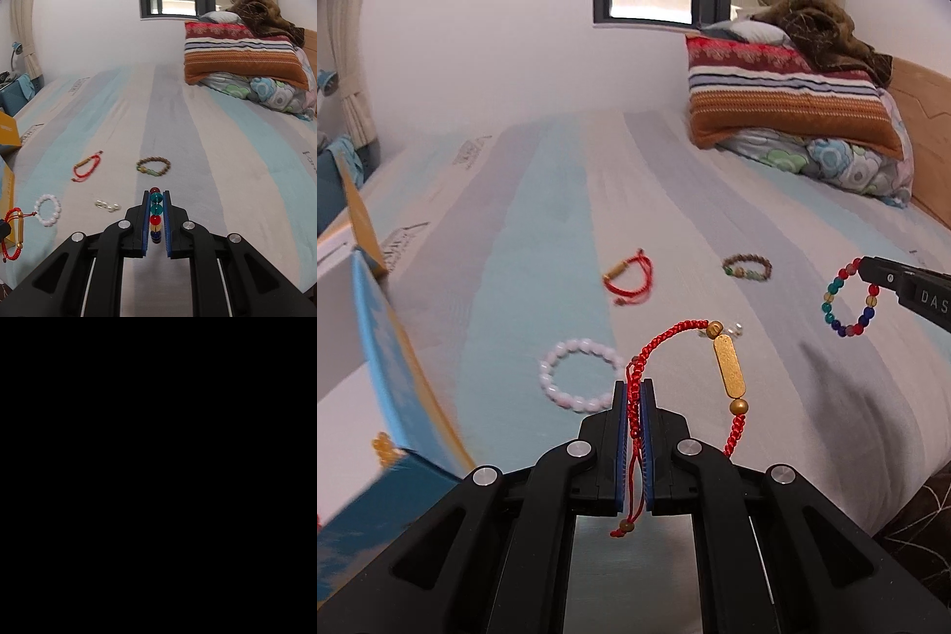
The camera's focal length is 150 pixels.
Q1. how far the striped sheet near (227, 170) from the spot at pixel (66, 51)
Report lengths in centimetres.
A1. 139.8 cm.

Q2. I'd like the distance from the camera to the striped sheet near (227, 170). Report lengths in centimetres.
A2. 29.3 cm.

Q3. What is the distance between the camera and the spot at pixel (135, 225)? Report lengths in centimetres.
A3. 7.6 cm.

Q4. Give an estimate of the distance between the spot at pixel (135, 225) and the spot at pixel (101, 142). Report lengths in centimetres.
A4. 34.4 cm.

Q5. What distance is the spot at pixel (276, 89) from the camera at? Report lengths in centimetres.
A5. 46.1 cm.

Q6. how far apart the spot at pixel (257, 243) and the spot at pixel (276, 89)
Report lengths in centimetres.
A6. 64.2 cm.

Q7. Does the spot at pixel (147, 121) appear deeper in the image than the spot at pixel (66, 51)?
A7. No.

